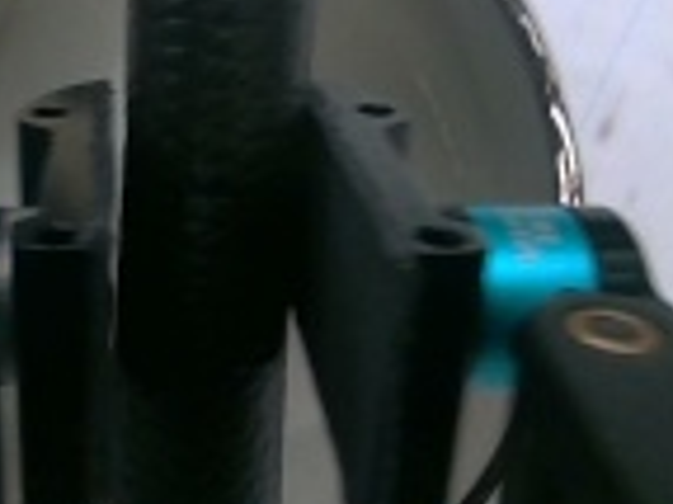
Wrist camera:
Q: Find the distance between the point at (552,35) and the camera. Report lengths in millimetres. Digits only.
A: 239
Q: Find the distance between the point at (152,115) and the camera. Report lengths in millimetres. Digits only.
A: 101
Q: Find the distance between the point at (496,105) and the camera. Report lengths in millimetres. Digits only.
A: 165
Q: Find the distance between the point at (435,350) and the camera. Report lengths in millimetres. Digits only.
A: 83
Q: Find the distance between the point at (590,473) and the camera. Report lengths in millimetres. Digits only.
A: 69
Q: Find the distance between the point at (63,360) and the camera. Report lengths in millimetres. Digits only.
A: 81
